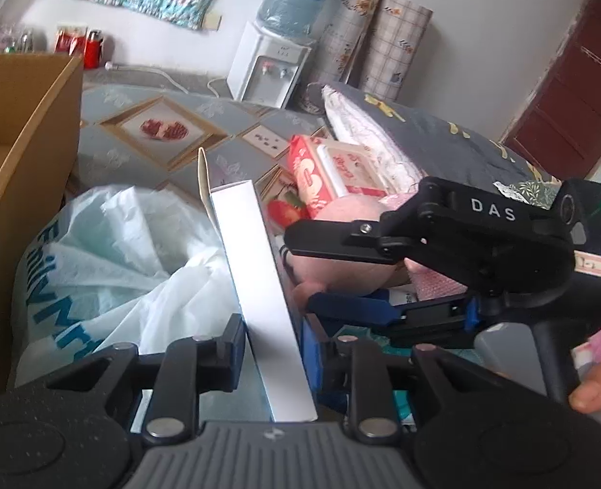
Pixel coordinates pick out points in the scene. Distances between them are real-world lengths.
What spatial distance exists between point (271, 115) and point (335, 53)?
132.7cm

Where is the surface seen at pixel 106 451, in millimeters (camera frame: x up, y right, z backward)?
(-36, -33, -49)

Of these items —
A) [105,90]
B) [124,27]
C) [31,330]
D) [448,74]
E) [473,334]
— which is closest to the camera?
[31,330]

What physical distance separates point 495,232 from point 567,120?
2.91m

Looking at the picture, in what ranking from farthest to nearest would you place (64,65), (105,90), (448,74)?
(448,74) → (105,90) → (64,65)

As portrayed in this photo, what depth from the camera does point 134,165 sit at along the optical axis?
361 millimetres

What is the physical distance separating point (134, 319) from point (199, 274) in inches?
1.56

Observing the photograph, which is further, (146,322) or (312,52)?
(312,52)

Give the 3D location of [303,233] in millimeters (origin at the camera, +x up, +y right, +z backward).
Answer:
(5, 1, -161)

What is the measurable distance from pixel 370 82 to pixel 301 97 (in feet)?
1.27

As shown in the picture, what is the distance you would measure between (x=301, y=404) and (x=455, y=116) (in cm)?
262.4

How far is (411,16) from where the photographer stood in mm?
1492

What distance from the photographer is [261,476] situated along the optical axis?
49 mm

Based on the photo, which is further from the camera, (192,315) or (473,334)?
(473,334)

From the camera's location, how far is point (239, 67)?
1.59 m

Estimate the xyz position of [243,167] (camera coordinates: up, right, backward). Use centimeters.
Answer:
(9.3, -6.9, -43.1)

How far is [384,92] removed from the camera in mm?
1793

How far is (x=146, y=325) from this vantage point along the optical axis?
0.14 metres

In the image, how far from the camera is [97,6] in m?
1.22

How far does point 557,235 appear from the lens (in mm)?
126

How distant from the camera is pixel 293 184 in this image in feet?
1.46

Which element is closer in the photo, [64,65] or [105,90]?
[64,65]

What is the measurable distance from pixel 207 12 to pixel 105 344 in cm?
178.5
